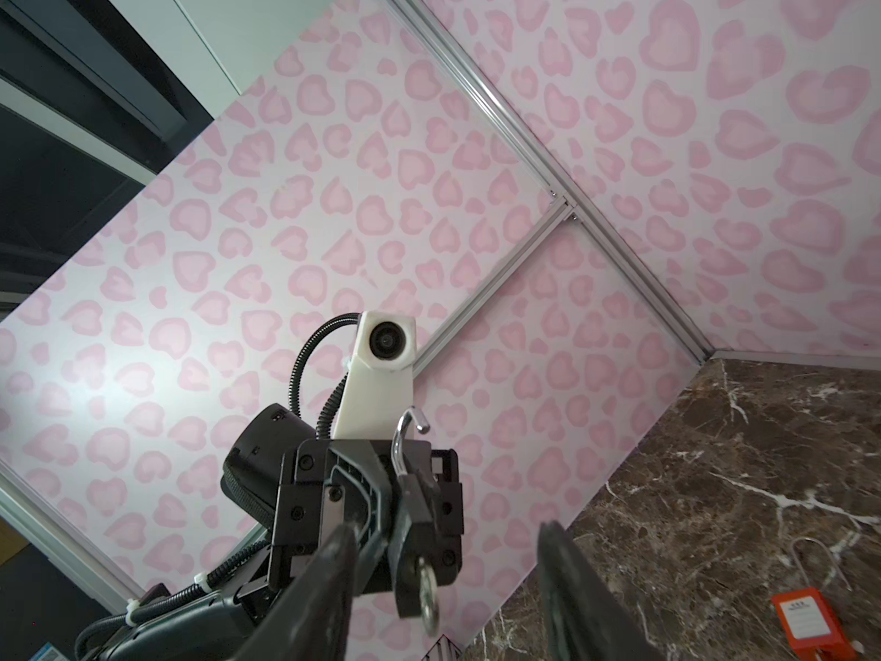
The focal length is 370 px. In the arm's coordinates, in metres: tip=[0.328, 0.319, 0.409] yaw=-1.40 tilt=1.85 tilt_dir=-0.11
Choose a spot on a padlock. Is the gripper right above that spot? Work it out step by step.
Padlock: pixel (804, 627)
Where the gripper would land: below the image
Gap right in the image ≈ 0.085 m
Gap up in the image ≈ 0.213 m
Image right, in the arm's axes = (cos(yaw), sin(yaw)) = (cos(-1.40), sin(-1.40)) = (0.170, -0.985)
Image up, in the arm's axes = (-sin(yaw), cos(yaw)) = (0.985, 0.170)
Move = gap right · image right + gap up · image up = 0.085 · (0.170, -0.985) + 0.213 · (0.985, 0.170) = (0.224, -0.048) m
Target = tip + move = (0.328, 0.319) + (0.224, -0.048) = (0.552, 0.271) m
Distance to move = √(0.224² + (-0.048)²) = 0.229 m
Lined up (within 0.02 m)? 0.229 ≥ 0.02, so no
